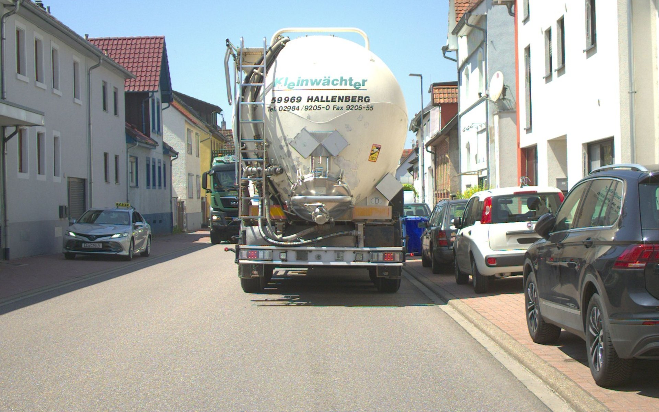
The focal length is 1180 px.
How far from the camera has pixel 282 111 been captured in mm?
15872

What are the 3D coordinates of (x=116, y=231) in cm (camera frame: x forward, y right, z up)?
(3184, -571, -79)

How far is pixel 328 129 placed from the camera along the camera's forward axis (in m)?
15.7

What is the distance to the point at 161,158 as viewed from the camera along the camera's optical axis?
56.3m

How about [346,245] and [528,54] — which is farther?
[528,54]

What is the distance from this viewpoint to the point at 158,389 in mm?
9050

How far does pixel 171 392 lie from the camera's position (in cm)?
897

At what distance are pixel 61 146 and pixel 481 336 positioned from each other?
81.9ft

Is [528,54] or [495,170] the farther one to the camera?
[495,170]

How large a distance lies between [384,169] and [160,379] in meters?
7.29

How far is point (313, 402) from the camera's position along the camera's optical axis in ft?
28.1

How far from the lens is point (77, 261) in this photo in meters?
30.6

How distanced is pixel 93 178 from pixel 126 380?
106 ft

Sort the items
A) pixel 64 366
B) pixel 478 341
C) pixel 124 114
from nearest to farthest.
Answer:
pixel 64 366 → pixel 478 341 → pixel 124 114

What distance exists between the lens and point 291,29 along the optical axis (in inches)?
649

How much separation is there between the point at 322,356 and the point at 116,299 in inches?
315

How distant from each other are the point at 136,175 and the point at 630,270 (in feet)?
139

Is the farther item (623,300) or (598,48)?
(598,48)

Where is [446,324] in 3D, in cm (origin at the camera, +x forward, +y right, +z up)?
(1382, 140, -144)

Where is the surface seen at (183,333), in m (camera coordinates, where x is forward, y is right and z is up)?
(12.98, -1.59, -1.45)

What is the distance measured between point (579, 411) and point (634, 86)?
43.0 feet

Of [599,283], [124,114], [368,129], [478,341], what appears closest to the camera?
[599,283]

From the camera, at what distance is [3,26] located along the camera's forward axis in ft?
96.5
